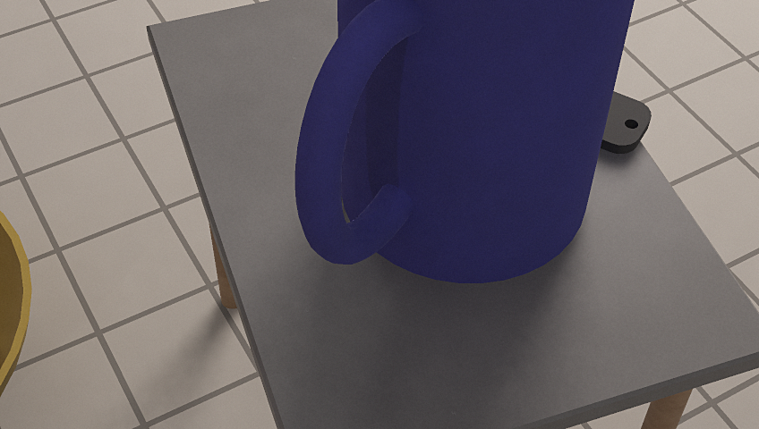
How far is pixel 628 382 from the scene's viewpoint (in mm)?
286

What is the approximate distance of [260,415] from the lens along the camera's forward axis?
0.43 m

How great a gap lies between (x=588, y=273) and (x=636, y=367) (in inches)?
1.23

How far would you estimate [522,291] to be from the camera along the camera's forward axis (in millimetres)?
304

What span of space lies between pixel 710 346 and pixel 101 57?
367 millimetres

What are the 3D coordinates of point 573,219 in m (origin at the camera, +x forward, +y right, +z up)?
(0.306, 0.052, -0.001)

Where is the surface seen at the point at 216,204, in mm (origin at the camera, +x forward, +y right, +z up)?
(323, -46, 3)

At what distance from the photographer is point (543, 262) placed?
0.31m

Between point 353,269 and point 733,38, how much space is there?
34.5 cm

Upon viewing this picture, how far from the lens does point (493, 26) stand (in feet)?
0.78

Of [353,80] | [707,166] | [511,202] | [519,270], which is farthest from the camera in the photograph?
[707,166]

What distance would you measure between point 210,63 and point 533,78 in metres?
0.14

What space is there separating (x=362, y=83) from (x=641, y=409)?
0.829ft

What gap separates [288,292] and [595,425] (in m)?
0.18

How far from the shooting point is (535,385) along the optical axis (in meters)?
0.28

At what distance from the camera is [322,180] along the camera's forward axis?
0.24 m

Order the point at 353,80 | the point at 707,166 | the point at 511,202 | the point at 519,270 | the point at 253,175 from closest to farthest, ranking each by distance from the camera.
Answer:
1. the point at 353,80
2. the point at 511,202
3. the point at 519,270
4. the point at 253,175
5. the point at 707,166

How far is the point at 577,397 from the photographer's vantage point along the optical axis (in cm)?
28.3

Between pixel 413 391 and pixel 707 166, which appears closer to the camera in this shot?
pixel 413 391

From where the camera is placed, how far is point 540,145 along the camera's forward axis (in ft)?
0.88

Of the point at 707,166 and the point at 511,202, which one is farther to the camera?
the point at 707,166

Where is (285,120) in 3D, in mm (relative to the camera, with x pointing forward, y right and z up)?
(345, -28, 29)

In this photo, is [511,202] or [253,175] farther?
[253,175]
